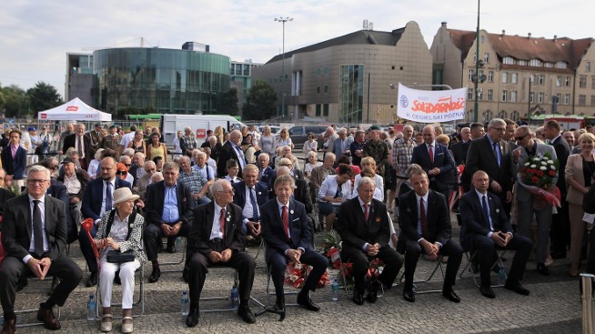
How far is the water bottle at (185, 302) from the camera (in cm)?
553.1
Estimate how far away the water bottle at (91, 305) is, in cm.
532.8
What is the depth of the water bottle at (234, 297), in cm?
586.7
